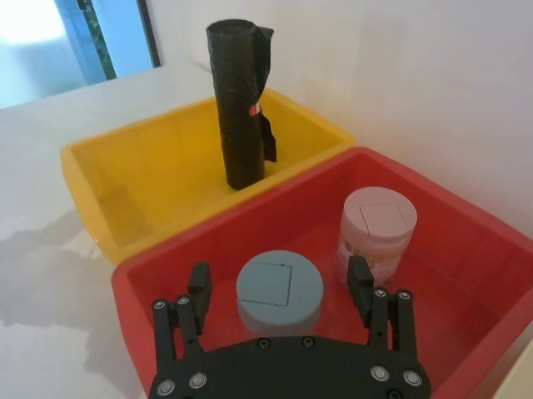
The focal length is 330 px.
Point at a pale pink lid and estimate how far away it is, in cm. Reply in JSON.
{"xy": [379, 229], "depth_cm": 21.0}
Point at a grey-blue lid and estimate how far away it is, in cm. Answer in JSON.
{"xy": [279, 291], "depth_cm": 17.9}
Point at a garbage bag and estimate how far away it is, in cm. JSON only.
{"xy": [240, 103], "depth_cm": 28.6}
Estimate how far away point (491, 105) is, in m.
0.25
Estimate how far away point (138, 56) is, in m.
1.00
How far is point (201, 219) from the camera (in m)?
0.24
